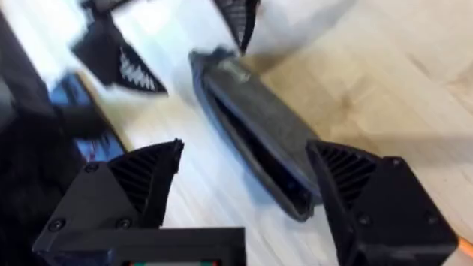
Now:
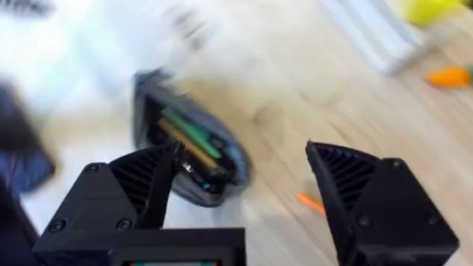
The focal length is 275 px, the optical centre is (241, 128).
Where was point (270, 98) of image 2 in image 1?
[367, 74]
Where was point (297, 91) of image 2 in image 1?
[410, 61]
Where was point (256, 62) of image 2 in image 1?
[347, 22]
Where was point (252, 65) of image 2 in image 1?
[341, 27]
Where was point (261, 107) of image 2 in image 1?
[354, 87]
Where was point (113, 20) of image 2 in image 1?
out of view
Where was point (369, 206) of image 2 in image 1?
on the gripper
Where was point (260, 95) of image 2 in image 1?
[353, 70]
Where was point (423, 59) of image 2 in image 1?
out of view
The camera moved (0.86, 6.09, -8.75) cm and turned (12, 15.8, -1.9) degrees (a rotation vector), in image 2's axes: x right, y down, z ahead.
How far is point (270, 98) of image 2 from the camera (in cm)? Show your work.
Same point in image 1: (367, 74)
Lens distortion: small
With the camera's turn undone = (367, 74) rotated by (-12, -15.8, 1.9) degrees = (283, 137)
Parallax in y = 137 - 98 = 39 px
Pixels from centre = 137 - 128 = 9 px
Depth = (focal length * move down - pixels from centre * move ahead) / parallax = (275 * 6.09 - 9 * (-8.75)) / 39 = (1674.75 - (-78.75)) / 39 = 1753.5 / 39 = 45.0 cm
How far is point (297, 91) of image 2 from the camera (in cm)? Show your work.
Same point in image 1: (410, 61)
Lens distortion: small
With the camera's turn undone = (410, 61) rotated by (-12, -15.8, 1.9) degrees = (317, 128)
Parallax in y = 128 - 91 = 37 px
Pixels from centre = 128 - 128 = 0 px
Depth = (focal length * move down - pixels from centre * move ahead) / parallax = (275 * 6.09 - 0 * (-8.75)) / 37 = (1674.75 - 0) / 37 = 1674.75 / 37 = 45.3 cm
